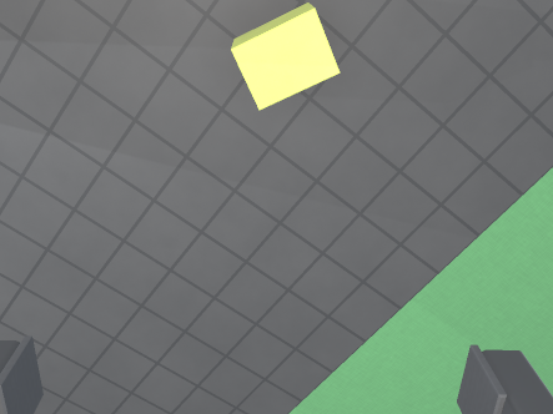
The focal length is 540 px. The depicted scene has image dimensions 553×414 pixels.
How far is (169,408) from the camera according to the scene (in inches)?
22.14

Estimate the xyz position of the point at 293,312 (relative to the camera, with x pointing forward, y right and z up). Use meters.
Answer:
(0.517, 0.017, -0.102)

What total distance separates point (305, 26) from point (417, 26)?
10.5 centimetres

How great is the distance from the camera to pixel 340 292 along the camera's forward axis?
509 mm

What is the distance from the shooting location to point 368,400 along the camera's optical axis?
157.2cm

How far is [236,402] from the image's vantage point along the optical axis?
0.561m

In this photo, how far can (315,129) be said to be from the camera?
445 millimetres

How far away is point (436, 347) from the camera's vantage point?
58.96 inches

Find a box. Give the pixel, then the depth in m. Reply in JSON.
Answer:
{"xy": [285, 56], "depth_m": 0.366}

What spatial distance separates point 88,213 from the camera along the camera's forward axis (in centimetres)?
46.9

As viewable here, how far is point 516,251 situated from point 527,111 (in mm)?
1038

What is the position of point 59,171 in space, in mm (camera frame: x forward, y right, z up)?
(453, -183, 30)

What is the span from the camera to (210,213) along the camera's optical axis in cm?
47.3
